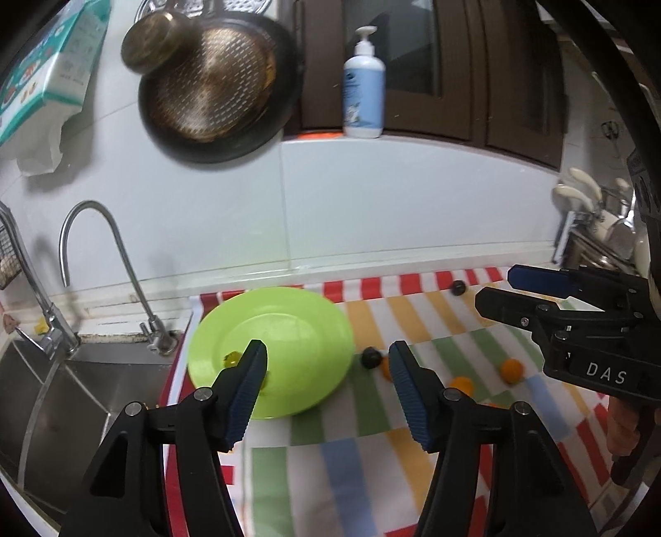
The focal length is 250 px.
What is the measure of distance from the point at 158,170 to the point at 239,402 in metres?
0.357

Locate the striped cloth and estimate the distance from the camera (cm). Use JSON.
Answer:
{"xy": [386, 468], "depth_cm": 19.1}

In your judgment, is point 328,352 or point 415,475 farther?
point 328,352

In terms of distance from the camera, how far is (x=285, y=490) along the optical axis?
0.174 m

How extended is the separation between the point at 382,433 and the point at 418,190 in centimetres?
35.1

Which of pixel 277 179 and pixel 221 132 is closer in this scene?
pixel 221 132

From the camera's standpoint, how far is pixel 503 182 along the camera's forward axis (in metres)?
0.385

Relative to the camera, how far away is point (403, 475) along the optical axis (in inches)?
7.16

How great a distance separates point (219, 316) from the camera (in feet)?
1.148

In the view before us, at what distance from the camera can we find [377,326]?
0.363m

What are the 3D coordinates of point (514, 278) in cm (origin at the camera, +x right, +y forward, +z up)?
(13.7, 15.0, 0.2)

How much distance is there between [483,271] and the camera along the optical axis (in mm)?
459

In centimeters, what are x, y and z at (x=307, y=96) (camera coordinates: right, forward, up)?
(-3.3, 32.3, 29.0)

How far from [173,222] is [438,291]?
1.503 ft

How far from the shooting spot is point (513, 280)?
151 mm

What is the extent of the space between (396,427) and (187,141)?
409mm

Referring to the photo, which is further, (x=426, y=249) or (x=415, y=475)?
(x=426, y=249)

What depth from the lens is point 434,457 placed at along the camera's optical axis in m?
0.194
